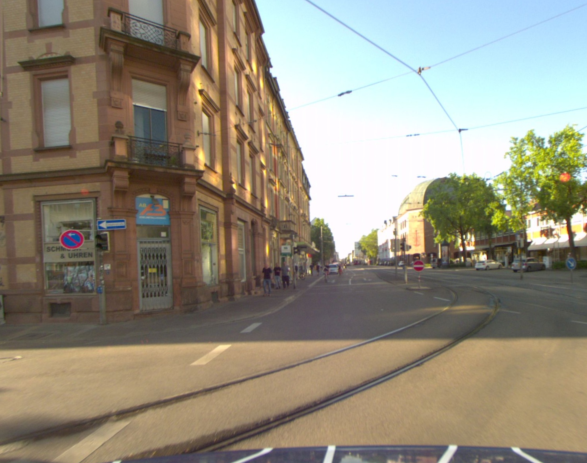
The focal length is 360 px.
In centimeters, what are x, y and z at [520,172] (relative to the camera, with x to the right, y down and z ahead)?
(2957, -762, 4443)

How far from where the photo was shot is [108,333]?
35.8ft

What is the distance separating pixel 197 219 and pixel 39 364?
6938mm

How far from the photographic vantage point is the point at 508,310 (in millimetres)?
10694

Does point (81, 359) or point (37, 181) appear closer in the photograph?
point (81, 359)

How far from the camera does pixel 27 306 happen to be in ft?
41.0

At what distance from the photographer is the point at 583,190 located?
112ft

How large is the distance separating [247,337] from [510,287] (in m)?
17.1

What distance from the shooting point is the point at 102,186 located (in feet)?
39.8

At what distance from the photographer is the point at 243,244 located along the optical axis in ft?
62.9

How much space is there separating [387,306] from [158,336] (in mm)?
8313

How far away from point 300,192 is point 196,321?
113 ft

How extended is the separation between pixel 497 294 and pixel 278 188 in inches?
756

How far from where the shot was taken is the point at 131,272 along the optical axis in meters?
12.2

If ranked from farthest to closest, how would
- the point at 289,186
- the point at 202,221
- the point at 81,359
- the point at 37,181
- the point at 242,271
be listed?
the point at 289,186 → the point at 242,271 → the point at 202,221 → the point at 37,181 → the point at 81,359

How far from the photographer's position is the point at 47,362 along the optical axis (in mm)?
7849

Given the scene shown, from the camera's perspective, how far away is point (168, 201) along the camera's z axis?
13.0m

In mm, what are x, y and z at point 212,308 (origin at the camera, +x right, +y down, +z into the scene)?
(-3077, 3027, 14102)

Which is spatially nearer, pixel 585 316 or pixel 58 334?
pixel 585 316

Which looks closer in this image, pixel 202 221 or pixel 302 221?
pixel 202 221

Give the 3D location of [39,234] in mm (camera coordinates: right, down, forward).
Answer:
(-8171, 186, 12755)

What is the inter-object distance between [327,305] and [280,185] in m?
18.2

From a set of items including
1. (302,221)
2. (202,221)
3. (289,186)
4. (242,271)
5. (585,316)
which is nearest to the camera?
(585,316)
